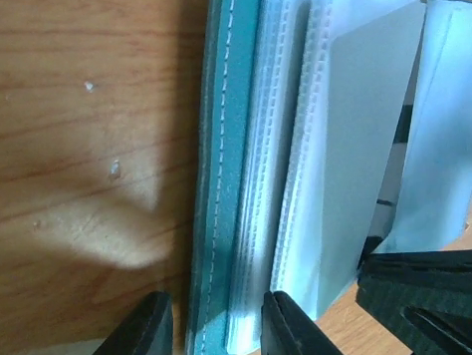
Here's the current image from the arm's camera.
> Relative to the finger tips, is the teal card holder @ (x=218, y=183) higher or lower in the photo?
higher
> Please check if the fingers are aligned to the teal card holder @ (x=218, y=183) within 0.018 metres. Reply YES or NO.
NO
